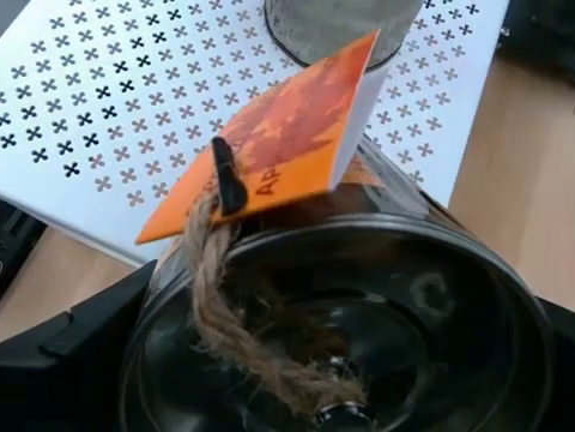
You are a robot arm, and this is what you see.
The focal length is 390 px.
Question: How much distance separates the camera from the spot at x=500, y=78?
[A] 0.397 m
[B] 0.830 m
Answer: A

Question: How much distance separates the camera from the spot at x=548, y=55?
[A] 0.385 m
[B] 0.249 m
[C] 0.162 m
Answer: A

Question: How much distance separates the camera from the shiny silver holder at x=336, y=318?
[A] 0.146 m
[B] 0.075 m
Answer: B

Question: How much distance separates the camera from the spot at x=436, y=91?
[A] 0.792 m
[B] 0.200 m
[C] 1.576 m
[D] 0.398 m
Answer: B

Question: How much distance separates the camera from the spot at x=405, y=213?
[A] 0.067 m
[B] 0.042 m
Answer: A

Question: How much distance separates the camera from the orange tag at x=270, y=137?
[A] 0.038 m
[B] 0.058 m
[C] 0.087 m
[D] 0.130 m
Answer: C

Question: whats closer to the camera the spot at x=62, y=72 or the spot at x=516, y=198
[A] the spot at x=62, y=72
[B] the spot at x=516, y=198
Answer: A

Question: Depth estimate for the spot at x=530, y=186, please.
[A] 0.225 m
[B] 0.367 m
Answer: B

